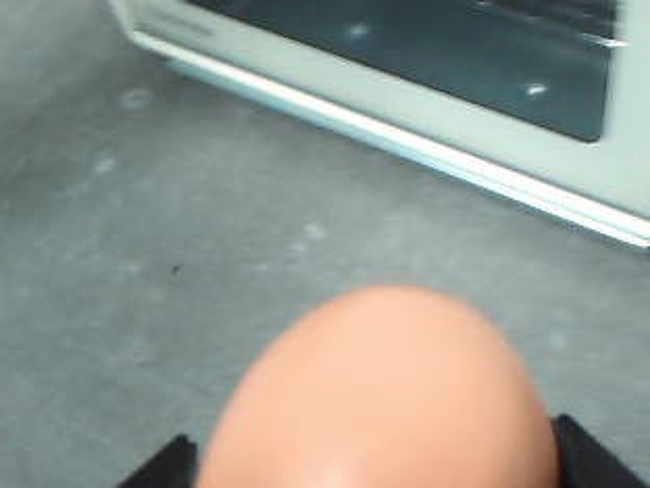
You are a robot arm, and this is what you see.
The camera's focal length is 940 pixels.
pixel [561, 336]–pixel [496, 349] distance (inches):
11.8
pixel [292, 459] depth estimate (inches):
3.7
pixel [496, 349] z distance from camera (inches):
4.2
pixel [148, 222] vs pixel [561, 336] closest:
pixel [561, 336]
